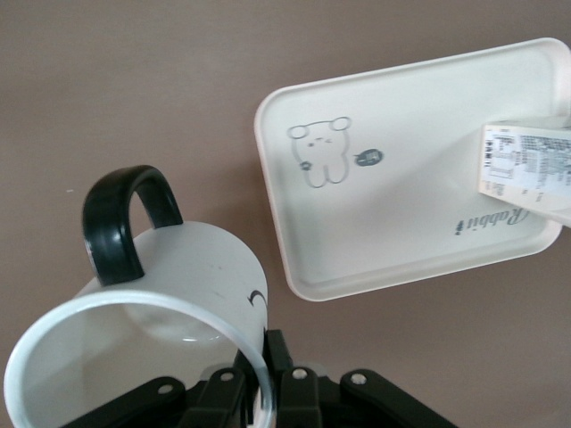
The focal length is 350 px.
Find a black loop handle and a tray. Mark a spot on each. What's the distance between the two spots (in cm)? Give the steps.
Black loop handle: at (111, 251), depth ≈ 11.3 cm
Tray: at (369, 155), depth ≈ 34.1 cm
Offset in the image plane ≈ 15.6 cm
Depth offset = 34.1 − 11.3 = 22.8 cm
Straight-line distance = √(offset in the image plane² + depth offset²) = √(15.6² + 22.8²) = 27.6 cm
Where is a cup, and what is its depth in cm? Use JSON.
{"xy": [175, 318], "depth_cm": 19.8}
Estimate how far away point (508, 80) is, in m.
0.333
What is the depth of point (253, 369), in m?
0.127
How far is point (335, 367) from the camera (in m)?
0.413
